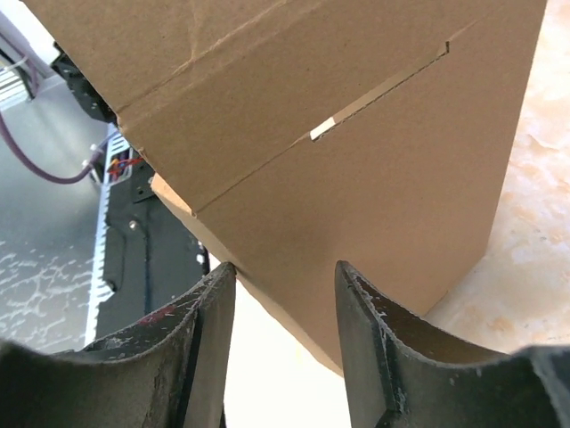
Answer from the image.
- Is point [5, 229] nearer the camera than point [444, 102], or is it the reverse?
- point [444, 102]
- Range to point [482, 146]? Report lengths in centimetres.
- 18.1 centimetres
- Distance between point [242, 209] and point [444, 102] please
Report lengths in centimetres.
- 8.8 centimetres
